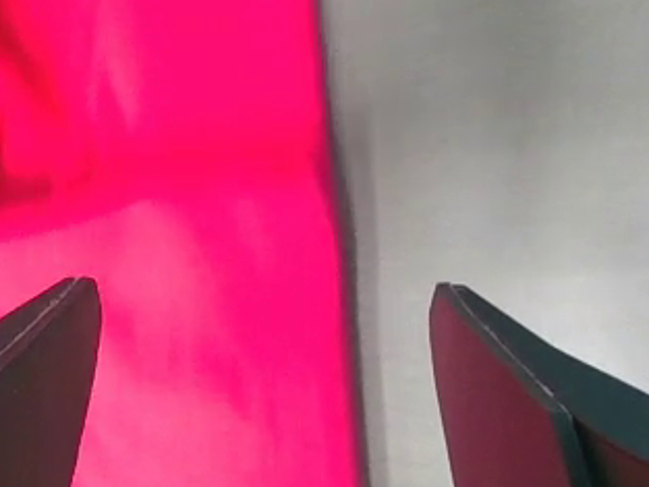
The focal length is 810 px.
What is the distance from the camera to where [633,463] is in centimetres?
6.8

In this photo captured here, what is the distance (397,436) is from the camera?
0.886ft

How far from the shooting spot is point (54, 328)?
0.117m

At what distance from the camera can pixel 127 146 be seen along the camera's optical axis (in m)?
0.275

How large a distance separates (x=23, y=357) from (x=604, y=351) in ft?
0.595

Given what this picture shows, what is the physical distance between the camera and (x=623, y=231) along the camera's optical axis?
0.751ft

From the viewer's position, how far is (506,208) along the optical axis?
0.239 metres

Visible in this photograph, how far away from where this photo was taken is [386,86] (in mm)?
242

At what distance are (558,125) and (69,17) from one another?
0.165 metres

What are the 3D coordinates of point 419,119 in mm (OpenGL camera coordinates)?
(28, 37, -241)

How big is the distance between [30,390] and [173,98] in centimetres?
17.3

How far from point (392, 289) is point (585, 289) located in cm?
5.7

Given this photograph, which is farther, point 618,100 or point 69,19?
point 69,19

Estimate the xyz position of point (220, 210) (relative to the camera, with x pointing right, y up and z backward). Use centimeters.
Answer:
(-3.5, 1.1, -26.8)

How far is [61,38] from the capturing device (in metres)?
0.274

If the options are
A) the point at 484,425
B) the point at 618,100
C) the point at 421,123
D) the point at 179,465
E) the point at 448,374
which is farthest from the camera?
the point at 179,465

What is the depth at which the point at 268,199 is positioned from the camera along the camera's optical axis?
261 mm

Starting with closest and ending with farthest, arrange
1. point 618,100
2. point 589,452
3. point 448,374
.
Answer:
point 589,452
point 448,374
point 618,100

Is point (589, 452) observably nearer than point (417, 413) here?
Yes

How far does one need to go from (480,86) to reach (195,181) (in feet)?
0.320

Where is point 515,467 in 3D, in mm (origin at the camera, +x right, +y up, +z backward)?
(23, -27, -100)

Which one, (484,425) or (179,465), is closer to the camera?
(484,425)
